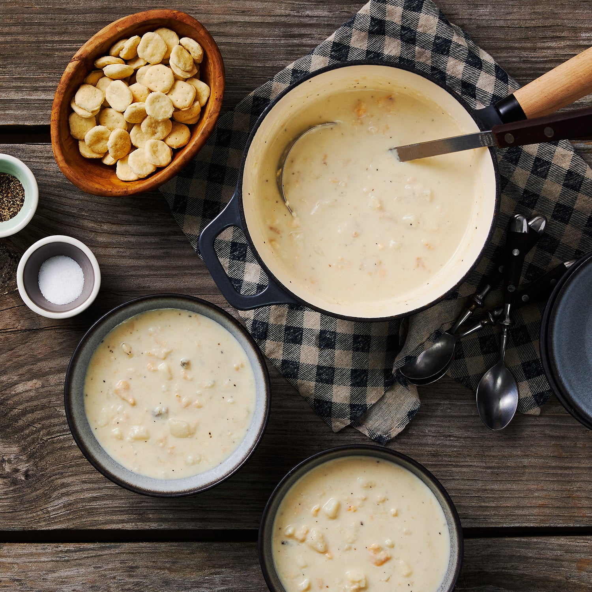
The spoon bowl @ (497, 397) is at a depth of 0.697 m.
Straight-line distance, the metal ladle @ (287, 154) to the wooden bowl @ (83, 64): 0.180 m.
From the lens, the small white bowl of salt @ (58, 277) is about 0.689 m away.
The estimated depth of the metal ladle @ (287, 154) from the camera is 0.665 m.
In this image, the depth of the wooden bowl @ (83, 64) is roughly 0.656 m.
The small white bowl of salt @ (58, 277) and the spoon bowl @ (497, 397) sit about 0.389 m from each other.
